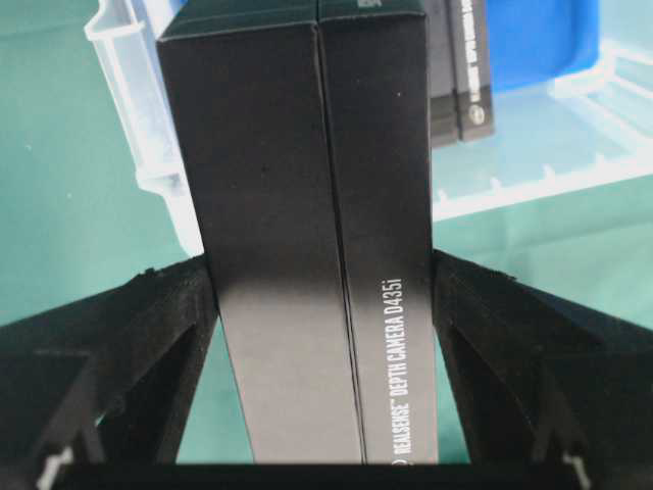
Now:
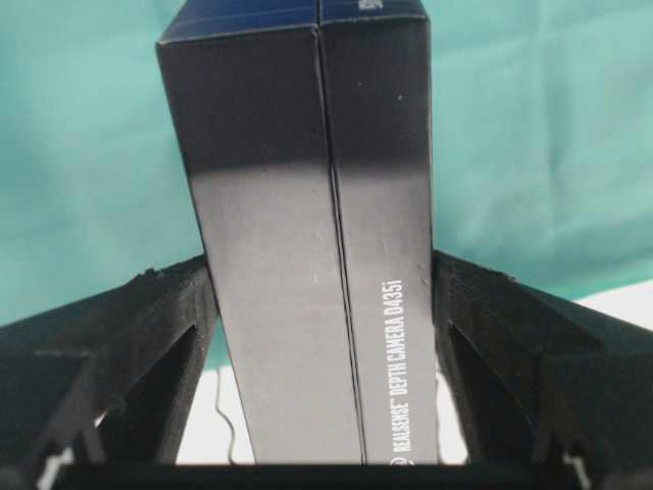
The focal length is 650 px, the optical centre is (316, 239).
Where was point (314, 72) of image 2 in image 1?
moved
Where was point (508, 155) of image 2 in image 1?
hidden
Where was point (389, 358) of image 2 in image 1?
moved
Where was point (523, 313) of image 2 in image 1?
on the gripper
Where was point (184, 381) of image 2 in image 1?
on the gripper
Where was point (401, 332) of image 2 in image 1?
moved
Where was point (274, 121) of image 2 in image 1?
moved
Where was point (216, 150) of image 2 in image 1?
moved
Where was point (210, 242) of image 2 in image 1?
moved
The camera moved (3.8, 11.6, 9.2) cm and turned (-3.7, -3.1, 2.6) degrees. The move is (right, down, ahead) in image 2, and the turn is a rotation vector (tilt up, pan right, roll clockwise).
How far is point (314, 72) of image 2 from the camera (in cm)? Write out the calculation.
Match in image 1: it moved, so can't triangulate
Depth ~ 12.0 cm
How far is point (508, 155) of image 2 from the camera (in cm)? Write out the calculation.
Match in image 1: hidden, so can't triangulate
Depth ~ 50.2 cm
